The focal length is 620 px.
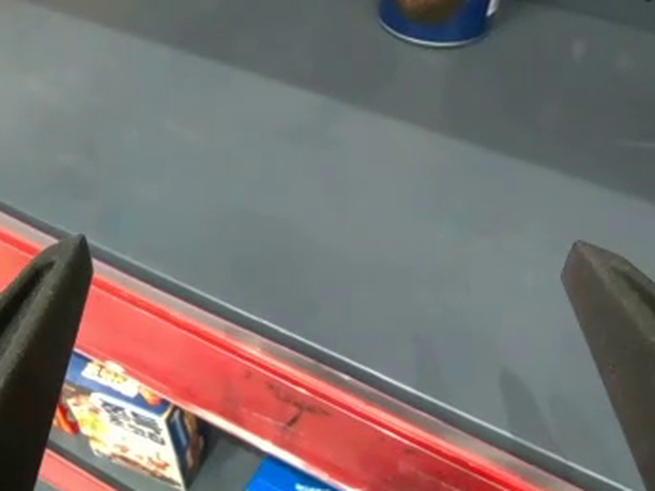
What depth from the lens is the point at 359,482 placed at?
0.258 meters

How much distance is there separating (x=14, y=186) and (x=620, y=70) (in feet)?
1.138

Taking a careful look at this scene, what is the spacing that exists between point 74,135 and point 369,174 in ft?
0.496

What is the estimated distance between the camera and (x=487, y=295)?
28.0 centimetres

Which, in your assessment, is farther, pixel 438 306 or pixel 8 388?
pixel 438 306

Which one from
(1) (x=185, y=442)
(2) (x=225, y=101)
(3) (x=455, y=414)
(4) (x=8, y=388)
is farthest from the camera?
(1) (x=185, y=442)

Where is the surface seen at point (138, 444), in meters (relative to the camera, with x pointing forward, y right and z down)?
(0.524, -0.164, 0.173)

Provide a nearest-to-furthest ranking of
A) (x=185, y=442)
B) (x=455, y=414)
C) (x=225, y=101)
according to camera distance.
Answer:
(x=455, y=414)
(x=225, y=101)
(x=185, y=442)

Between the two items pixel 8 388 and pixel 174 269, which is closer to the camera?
pixel 8 388

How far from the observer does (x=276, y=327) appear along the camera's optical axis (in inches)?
10.10

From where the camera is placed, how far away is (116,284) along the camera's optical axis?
269mm

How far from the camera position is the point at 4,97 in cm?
32.7

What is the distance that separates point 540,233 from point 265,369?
0.148m

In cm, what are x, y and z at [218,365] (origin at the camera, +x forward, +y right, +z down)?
(26.6, -4.8, 5.2)

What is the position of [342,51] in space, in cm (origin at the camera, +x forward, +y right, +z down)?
(37.4, 0.8, -11.3)

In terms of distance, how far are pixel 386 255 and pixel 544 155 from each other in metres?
0.114

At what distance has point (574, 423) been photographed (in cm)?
24.5

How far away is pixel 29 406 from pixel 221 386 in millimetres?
186

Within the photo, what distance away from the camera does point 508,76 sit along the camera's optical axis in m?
0.374

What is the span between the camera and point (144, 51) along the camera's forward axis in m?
0.360

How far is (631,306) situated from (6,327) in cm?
10.0

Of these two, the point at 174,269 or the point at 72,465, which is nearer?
the point at 174,269

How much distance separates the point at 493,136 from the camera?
0.343 metres
